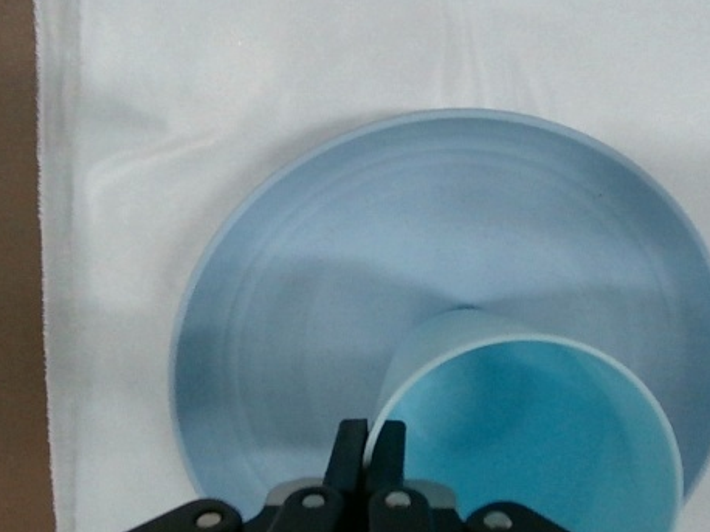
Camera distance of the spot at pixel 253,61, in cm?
20.2cm or so.
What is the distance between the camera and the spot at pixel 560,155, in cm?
I'd say 20.0cm.
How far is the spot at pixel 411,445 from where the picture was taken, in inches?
Estimated at 8.7in.
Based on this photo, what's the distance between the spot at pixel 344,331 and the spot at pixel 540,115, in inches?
~4.1in
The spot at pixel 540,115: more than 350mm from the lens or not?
No
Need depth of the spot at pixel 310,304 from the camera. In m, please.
Close to 0.218m.
